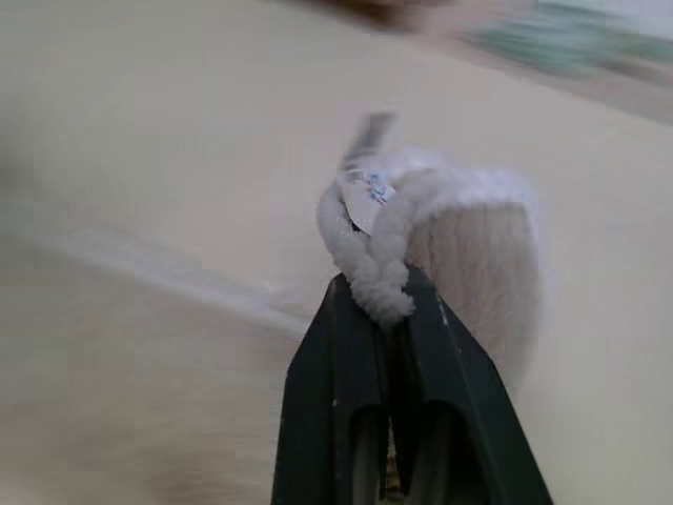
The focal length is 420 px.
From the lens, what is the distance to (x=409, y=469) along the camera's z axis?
66mm

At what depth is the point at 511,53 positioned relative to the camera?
1.568 feet

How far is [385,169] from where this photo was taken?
11.2 cm

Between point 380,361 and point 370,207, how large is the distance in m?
0.044

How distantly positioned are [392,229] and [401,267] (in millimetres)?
15

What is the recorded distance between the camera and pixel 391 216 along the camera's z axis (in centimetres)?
9.6

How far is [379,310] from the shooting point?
0.231ft

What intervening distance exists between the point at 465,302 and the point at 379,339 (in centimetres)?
5.6

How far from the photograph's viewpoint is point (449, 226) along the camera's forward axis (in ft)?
0.357

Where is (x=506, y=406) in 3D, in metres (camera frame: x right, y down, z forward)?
(0.026, 0.023, 0.061)

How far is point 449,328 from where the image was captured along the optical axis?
6.8cm

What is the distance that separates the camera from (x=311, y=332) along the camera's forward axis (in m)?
0.070

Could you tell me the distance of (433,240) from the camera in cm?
10.8

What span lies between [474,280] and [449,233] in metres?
0.017

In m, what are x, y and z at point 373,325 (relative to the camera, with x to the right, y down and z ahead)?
(0.007, 0.012, 0.070)

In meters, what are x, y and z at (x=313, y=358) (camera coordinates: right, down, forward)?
(-0.003, 0.017, 0.066)

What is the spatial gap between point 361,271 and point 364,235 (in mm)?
16
